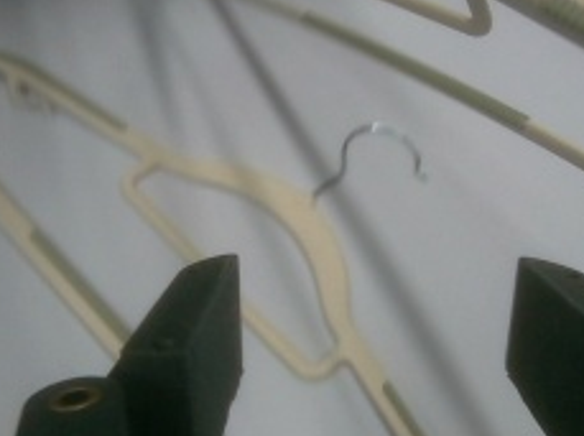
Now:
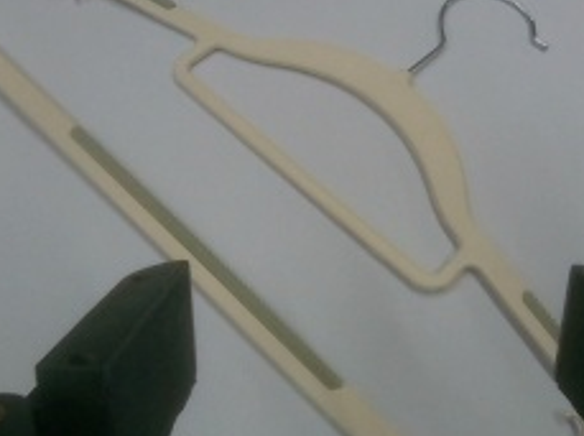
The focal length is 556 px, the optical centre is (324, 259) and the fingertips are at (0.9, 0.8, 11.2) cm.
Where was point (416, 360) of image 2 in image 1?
out of view
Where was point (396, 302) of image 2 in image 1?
[282, 386]
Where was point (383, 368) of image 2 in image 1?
out of view
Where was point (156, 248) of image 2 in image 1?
[94, 337]
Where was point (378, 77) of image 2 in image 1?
[288, 198]
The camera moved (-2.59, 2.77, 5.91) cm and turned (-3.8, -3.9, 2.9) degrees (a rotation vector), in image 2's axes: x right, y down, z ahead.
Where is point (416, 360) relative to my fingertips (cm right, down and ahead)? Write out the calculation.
Same point in image 1: out of view, so can't triangulate
Depth ≈ 20.1 cm
Right of the camera = (x − centre x) × depth / focal length = (416 − 324) × 20.1 / 556 = 3.3 cm
Down from the camera = (y − centre y) × depth / focal length = (360 − 259) × 20.1 / 556 = 3.7 cm
Offset = (right, down, depth) − fingertips = (3.3, 3.7, 20.1) − (0.9, 0.8, 11.2) = (2.4, 2.9, 8.9) cm
Would the fingertips close on that exact spot? no
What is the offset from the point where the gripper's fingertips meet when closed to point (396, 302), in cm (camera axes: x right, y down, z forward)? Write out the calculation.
Same point in image 1: (282, 386)
Lens distortion: small
Without the rotation = (282, 386) rotated by (3.8, 3.9, -2.9) degrees = (326, 348)
Shift in x = 326 − 396 = -70 px
Pixels from centre = 326 − 324 = 2 px
Depth = (focal length × move right − pixels from centre × move ahead) / shift = (556 × (-2.59) − 2 × 5.91) / (-70) = (-1440.04 − 11.82) / (-70) = -1451.86 / (-70) = 20.7 cm
Right of the camera = (x − centre x) × depth / focal length = (396 − 324) × 20.7 / 556 = 2.7 cm
Down from the camera = (y − centre y) × depth / focal length = (302 − 259) × 20.7 / 556 = 1.6 cm
Offset = (right, down, depth) − fingertips = (2.7, 1.6, 20.7) − (0.9, 0.8, 11.2) = (1.8, 0.8, 9.5) cm
Would the fingertips close on that exact spot? no
